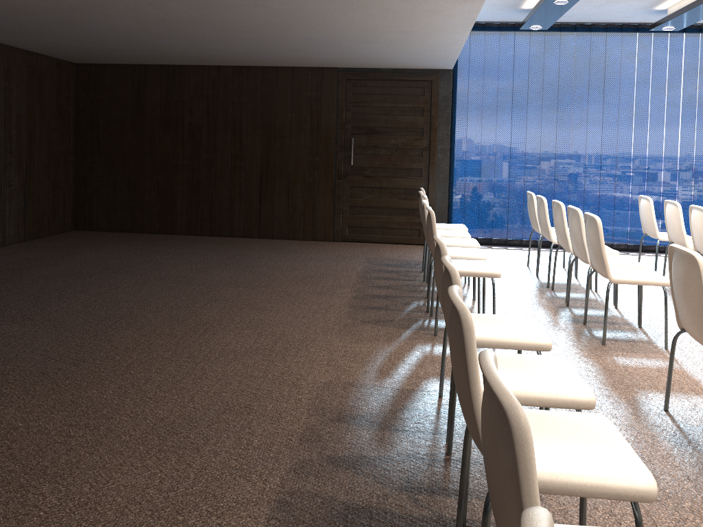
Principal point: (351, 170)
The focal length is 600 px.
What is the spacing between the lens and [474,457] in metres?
2.60

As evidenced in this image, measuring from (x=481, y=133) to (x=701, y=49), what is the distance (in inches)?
124

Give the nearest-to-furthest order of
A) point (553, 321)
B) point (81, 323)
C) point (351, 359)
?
point (351, 359) < point (81, 323) < point (553, 321)

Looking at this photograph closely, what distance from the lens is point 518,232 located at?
334 inches

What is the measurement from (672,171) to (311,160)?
4977mm

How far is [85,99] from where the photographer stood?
8.81 metres

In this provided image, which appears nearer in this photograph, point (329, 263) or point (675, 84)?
point (329, 263)

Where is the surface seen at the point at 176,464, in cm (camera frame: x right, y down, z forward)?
(-72, 121, 246)

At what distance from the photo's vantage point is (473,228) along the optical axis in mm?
8546

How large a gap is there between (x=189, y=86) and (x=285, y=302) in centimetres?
458

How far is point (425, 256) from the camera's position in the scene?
20.0 feet

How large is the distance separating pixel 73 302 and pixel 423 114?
16.8ft

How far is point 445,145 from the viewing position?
8.32m

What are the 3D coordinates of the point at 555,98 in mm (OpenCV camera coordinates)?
(2844, -1005, 8379)

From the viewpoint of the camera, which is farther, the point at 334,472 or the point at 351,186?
the point at 351,186

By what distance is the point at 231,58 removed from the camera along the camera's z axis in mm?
7892

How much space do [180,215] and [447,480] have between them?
6.95 m

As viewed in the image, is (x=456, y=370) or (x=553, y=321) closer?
(x=456, y=370)

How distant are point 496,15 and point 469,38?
0.59 m

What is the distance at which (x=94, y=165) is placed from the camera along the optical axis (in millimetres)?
8822

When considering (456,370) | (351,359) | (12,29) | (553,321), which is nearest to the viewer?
(456,370)

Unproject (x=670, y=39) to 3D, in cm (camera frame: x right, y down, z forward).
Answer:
(433, -178, 816)

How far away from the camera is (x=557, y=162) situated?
8376 millimetres
